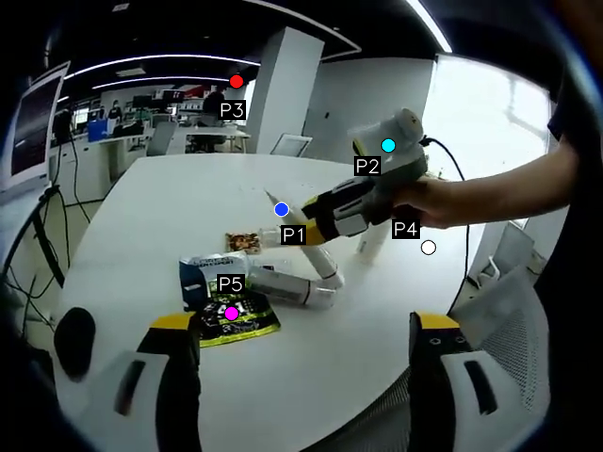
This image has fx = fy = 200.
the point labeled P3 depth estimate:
193 inches.
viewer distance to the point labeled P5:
9 inches.
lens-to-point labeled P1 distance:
10 inches.
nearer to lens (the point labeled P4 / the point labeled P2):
The point labeled P2.
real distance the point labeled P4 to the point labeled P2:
19 inches.
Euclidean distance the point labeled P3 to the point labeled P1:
273 inches.
